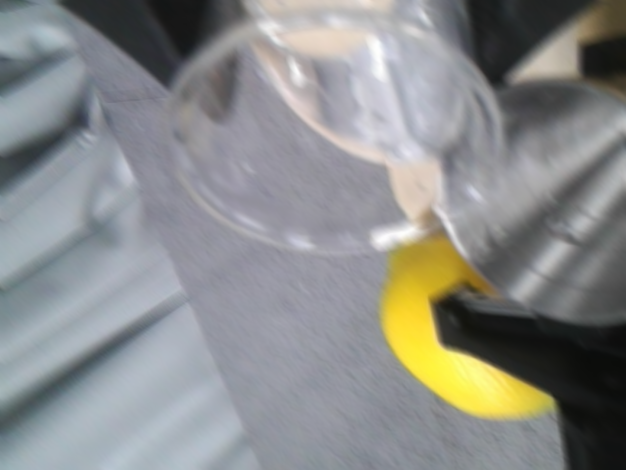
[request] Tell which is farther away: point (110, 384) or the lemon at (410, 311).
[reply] point (110, 384)
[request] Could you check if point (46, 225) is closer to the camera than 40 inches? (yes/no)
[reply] yes
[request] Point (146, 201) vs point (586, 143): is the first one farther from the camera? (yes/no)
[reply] yes
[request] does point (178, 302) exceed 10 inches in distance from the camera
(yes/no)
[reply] yes
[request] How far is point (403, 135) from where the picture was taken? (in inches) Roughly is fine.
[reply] 5 inches
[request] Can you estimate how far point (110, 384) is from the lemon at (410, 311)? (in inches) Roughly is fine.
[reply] 16 inches
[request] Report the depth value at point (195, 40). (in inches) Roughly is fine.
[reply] 4 inches
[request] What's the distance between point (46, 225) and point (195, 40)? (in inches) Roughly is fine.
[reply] 17 inches
